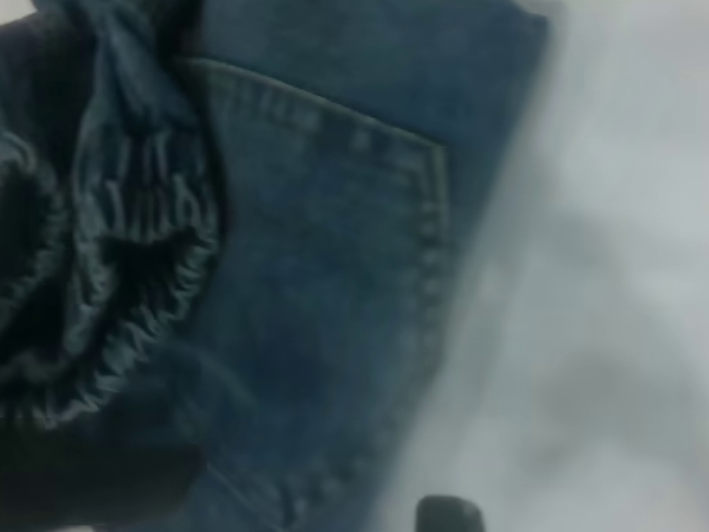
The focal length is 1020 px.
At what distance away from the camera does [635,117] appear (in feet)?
0.819

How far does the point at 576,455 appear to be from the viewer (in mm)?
254

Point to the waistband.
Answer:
(85, 302)

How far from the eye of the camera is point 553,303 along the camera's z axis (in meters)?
0.261

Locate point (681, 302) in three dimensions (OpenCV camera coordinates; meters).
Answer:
(0.076, 0.008, 0.237)

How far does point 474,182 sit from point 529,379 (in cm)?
5.4

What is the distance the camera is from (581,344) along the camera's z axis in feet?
0.835

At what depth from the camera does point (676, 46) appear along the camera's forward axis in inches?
9.60

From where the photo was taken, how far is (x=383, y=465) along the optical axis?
290mm

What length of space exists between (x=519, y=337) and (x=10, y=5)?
34.1 cm

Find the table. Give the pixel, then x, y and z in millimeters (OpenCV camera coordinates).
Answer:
[706, 302], at (80, 8, 233)

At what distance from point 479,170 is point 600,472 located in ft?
0.276

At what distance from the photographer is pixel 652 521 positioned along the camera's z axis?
0.784 feet

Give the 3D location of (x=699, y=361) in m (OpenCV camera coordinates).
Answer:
(0.079, 0.022, 0.234)

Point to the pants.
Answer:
(337, 266)

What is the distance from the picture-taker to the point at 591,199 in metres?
0.256

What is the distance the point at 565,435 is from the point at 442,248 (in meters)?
0.059
